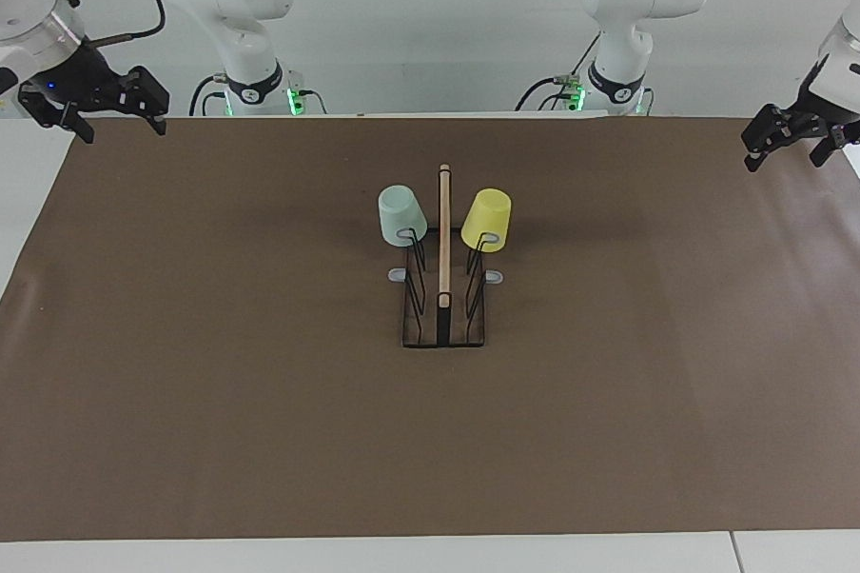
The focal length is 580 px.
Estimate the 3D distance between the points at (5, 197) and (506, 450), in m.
1.02
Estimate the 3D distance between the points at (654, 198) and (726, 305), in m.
0.24
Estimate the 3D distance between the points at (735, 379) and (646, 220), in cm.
31.9
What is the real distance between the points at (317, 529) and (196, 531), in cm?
16.1
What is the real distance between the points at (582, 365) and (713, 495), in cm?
24.8
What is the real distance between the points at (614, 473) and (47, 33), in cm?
86.6
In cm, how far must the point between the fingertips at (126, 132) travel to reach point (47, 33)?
20.9
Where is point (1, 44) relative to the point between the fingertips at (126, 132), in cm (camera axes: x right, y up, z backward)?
-0.1, 4.5, 21.1
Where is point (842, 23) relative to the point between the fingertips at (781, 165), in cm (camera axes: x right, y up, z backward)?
-4.0, 12.5, 17.5
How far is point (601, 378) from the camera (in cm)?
92.0
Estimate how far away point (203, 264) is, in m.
1.02
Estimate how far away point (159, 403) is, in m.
0.88
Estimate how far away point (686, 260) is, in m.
1.04
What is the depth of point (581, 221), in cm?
109.9
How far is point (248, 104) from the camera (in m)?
1.30
